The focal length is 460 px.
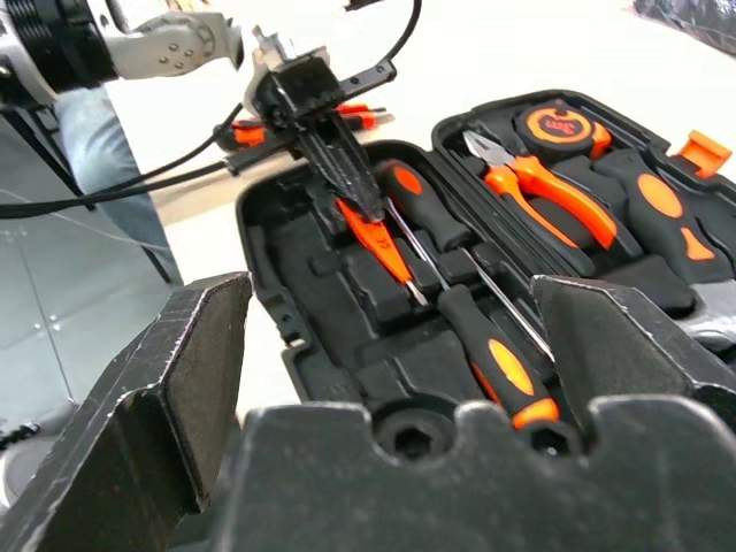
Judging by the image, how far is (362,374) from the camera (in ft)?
0.749

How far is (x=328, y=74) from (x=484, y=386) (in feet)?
0.677

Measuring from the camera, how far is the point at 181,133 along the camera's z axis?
1.363ft

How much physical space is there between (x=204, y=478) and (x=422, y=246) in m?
0.223

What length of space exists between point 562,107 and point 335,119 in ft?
0.589

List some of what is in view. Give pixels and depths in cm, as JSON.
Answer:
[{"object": "orange-black utility knife", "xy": [247, 129], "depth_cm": 37.4}]

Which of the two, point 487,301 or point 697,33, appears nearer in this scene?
point 487,301

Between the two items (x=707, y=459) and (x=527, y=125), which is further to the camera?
(x=527, y=125)

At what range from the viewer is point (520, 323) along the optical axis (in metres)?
0.244

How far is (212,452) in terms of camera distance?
0.069 meters

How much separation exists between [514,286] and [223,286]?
205 millimetres

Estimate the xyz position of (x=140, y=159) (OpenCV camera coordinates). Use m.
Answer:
(-0.192, -0.098, 0.393)

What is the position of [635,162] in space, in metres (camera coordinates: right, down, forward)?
(0.179, -0.073, 0.304)

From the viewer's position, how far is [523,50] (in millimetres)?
478

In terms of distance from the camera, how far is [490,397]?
8.62 inches

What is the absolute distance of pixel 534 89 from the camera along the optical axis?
42.4cm

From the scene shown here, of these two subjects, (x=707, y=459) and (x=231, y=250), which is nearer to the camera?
(x=707, y=459)

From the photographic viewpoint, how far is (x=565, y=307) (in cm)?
8.9
